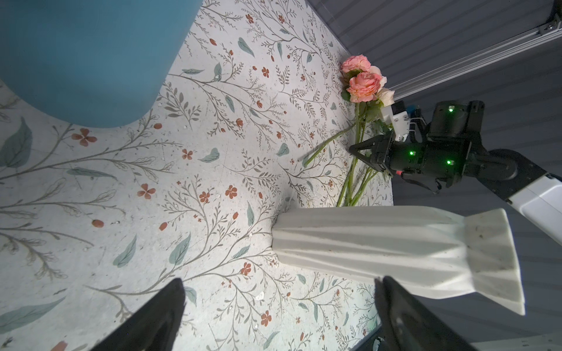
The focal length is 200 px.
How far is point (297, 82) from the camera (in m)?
0.393
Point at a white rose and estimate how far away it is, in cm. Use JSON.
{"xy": [385, 95], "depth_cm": 61.7}
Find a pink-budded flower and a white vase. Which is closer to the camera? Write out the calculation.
Pink-budded flower: at (363, 88), depth ≈ 50.5 cm
White vase: at (449, 255), depth ≈ 15.5 cm
Comparison: 15.5 < 50.5
Closer to the camera: white vase
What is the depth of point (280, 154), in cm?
33.3
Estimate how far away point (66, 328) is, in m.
0.147
